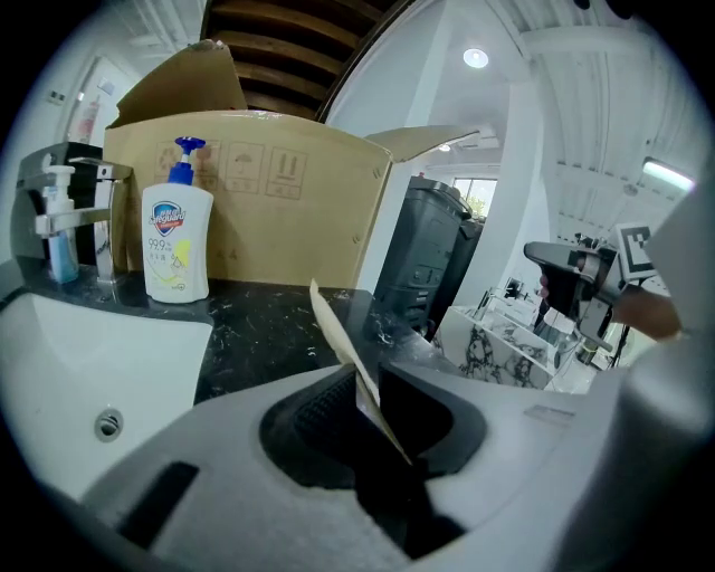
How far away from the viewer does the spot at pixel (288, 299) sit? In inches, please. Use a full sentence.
The spot at pixel (288, 299) appears at a camera distance of 10.0 in.
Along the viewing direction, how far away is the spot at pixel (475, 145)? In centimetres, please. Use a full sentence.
The spot at pixel (475, 145) lies at roughly 398.2 cm from the camera.
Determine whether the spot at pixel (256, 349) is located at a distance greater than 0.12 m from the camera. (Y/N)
Y
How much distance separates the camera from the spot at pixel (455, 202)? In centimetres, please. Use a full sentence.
The z-distance from the camera to the spot at pixel (455, 202) is 79.7 cm.
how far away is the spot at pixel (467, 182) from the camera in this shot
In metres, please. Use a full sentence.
The spot at pixel (467, 182) sits 5.031 m from the camera.
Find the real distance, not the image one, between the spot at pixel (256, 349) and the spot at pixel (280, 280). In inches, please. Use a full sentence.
Measured in 3D, the distance from the spot at pixel (256, 349) to the spot at pixel (280, 280) is 6.5 in.
